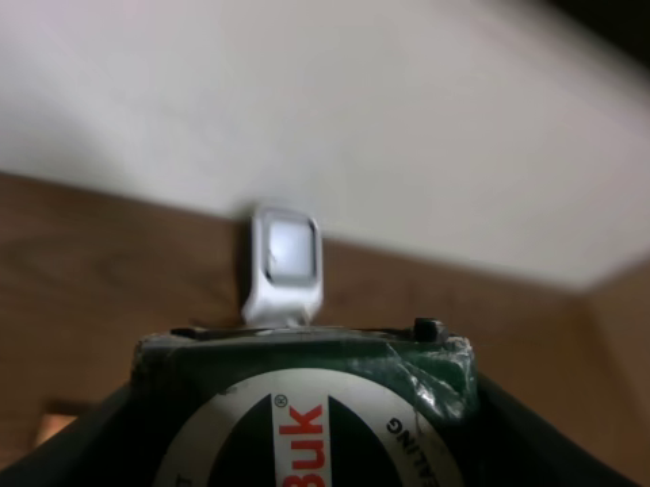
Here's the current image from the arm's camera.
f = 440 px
which one closer to camera, point (520,332) or point (182,314)?
=> point (182,314)
For my depth test, please say which of point (111,288) and point (595,337) is the farther object.
=> point (595,337)
what is distance of point (301,38) to the camera
=> around 15.5 inches
i need the depth for point (620,368)
=> around 37.5 inches
Estimate the distance between the camera and point (157,283).
=> around 19.3 inches
What distance separates point (111,288) from point (301,38)?
=> around 12.5 inches
